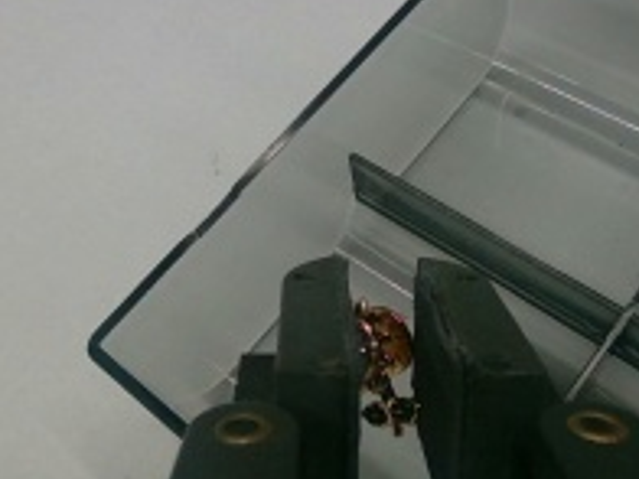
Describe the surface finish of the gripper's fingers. Plain, dark and matte
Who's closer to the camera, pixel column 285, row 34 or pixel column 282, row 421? pixel column 282, row 421
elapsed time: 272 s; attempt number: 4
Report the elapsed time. 272 s
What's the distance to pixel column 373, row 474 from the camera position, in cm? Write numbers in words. thirteen centimetres
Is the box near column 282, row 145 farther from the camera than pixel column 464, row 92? no
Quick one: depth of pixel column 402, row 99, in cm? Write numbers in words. fifteen centimetres
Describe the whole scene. A dark two-fingered gripper is positioned over a clear plastic container with dividers, which rests on a pale surface. A small, shiny, copper-gold ornament with dark parts is visible between the fingers.
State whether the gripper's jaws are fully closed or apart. Apart
